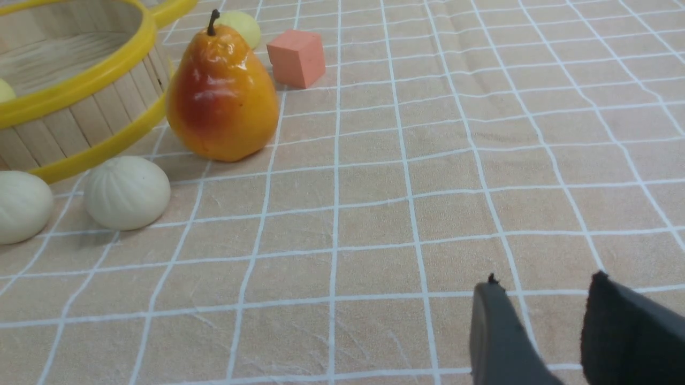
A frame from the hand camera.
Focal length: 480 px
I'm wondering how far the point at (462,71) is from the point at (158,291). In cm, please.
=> ~30.3 cm
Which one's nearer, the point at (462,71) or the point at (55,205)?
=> the point at (55,205)
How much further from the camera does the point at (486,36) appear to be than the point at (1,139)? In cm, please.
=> ~12.2 cm
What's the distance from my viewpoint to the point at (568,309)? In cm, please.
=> ~24.2 cm
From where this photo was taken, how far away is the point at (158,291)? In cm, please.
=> ~28.5 cm
